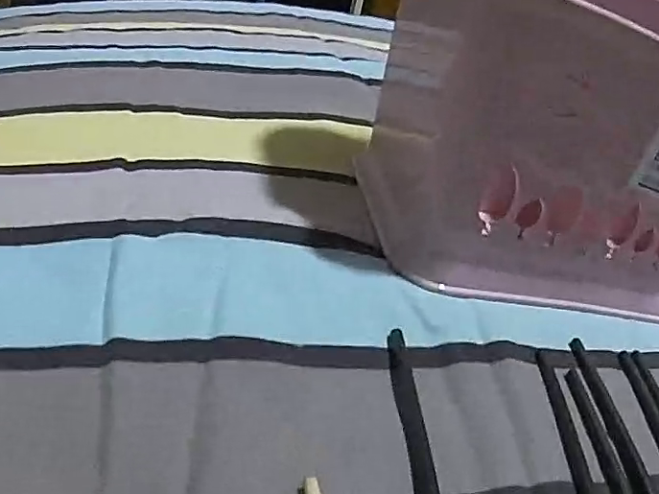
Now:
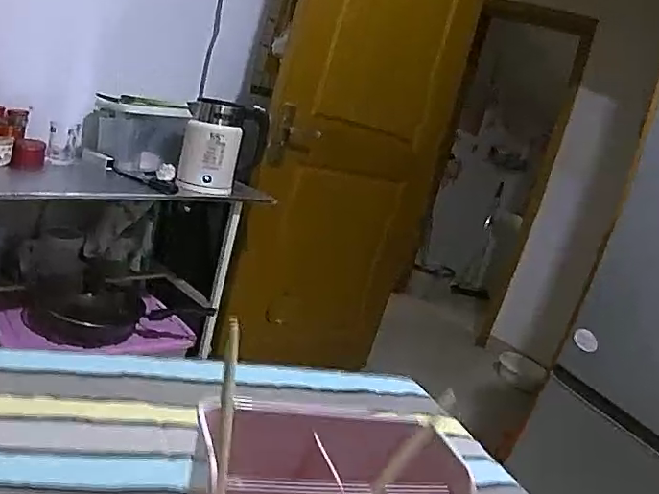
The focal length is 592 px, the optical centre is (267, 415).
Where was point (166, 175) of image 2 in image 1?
out of view
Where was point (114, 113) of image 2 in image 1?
out of view
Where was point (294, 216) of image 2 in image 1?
out of view
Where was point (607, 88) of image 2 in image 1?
out of view
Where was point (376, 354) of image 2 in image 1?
hidden
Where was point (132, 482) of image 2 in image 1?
[297, 70]
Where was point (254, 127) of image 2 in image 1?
out of view
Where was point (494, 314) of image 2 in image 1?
hidden
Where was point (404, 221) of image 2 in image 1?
out of view
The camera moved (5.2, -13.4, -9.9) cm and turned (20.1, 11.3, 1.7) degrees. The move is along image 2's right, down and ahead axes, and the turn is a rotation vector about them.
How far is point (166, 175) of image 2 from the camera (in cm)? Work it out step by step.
In image 1: out of view, so can't triangulate
Depth by eye ~ 140.0 cm
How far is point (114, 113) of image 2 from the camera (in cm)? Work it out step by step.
In image 1: out of view, so can't triangulate
Depth by eye ~ 137.3 cm
